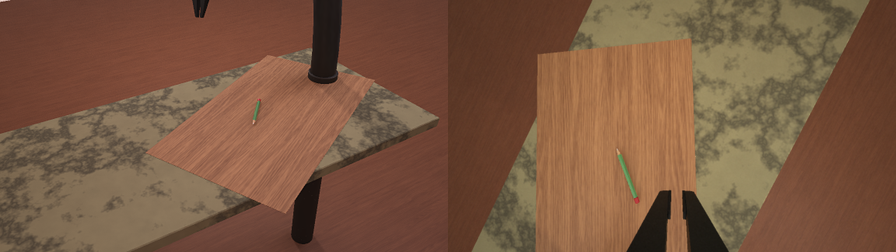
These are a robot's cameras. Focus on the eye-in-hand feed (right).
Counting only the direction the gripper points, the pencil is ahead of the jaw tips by 8.7 inches.
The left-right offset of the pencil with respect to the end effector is 3.8 inches to the left.
